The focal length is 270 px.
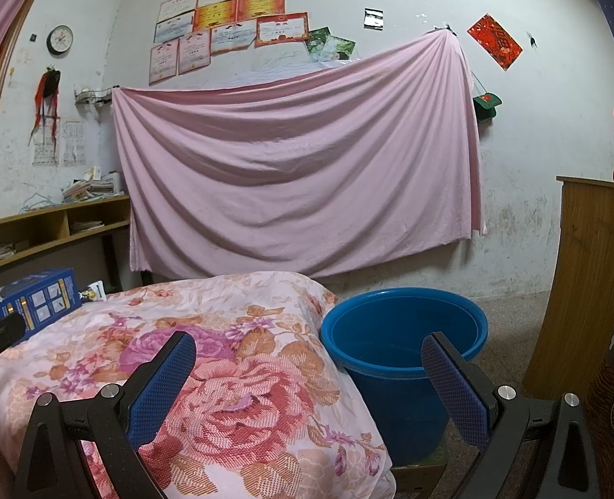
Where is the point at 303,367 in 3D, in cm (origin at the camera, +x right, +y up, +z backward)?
(-0.3, -11.6, -24.9)

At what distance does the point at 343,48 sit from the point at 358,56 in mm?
84

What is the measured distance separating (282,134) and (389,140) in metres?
0.487

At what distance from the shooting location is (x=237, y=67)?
112.0cm

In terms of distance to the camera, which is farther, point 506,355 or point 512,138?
point 512,138

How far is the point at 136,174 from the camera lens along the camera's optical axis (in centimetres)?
114.2

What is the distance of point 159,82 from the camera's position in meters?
1.144

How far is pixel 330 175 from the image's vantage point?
1.179 meters

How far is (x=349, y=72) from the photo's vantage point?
1068 millimetres

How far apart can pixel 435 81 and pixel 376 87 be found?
0.308m

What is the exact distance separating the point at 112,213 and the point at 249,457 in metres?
1.449

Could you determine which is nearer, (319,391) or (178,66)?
(319,391)

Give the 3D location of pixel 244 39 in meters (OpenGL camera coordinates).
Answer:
(-0.323, 1.095, -1.078)

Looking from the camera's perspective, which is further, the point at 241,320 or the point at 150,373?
the point at 241,320

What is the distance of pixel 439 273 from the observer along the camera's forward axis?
4.236 ft

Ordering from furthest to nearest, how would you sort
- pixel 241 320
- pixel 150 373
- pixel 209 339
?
pixel 241 320 > pixel 209 339 > pixel 150 373

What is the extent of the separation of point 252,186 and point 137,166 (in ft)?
2.051

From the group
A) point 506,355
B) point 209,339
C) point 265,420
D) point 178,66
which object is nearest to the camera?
point 265,420

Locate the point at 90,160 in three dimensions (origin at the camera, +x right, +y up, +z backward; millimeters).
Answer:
(-1292, 538, -1176)

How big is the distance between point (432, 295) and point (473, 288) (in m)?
1.077

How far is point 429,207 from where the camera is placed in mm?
1149

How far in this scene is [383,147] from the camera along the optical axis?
1141mm

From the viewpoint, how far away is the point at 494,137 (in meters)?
1.100
